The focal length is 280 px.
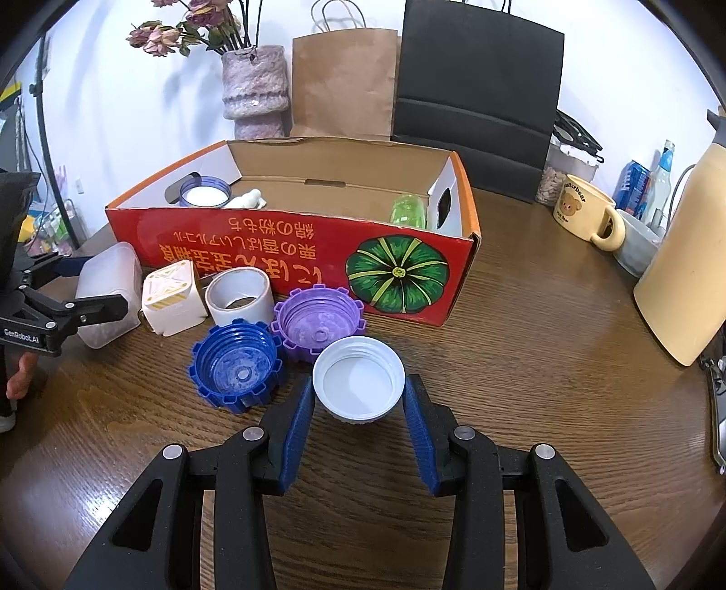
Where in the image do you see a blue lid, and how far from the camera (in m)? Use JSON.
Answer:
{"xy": [236, 368], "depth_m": 0.146}

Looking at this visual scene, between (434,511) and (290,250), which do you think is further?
(290,250)

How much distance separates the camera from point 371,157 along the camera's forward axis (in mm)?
312

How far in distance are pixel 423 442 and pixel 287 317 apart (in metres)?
0.11

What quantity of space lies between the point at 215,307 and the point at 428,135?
1.280 ft

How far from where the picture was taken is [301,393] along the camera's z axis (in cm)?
9.9

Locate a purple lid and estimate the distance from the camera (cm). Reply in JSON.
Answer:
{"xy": [318, 322], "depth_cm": 16.2}

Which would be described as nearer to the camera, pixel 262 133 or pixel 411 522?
pixel 411 522

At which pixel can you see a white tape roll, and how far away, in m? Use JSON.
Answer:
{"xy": [238, 293], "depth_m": 0.185}

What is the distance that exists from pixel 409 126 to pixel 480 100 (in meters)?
0.12

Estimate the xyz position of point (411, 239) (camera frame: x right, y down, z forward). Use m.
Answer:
(0.027, -0.035, 0.137)

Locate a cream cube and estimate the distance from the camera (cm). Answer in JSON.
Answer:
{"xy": [170, 295], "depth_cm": 14.8}

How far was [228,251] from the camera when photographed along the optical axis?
175 mm

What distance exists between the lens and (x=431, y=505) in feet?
0.34

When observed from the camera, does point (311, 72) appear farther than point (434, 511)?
Yes

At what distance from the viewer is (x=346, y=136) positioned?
423 mm

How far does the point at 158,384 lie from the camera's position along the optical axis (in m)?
0.14

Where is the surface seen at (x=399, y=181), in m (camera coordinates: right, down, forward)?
(0.052, -0.160, 0.326)

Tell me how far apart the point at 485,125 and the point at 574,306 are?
11.78 inches

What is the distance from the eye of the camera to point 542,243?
28.4 cm

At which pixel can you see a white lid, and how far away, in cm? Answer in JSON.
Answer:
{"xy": [359, 386], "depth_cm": 11.5}

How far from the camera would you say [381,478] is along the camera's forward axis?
0.11 metres

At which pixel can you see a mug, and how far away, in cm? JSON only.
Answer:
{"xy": [586, 213], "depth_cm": 28.7}
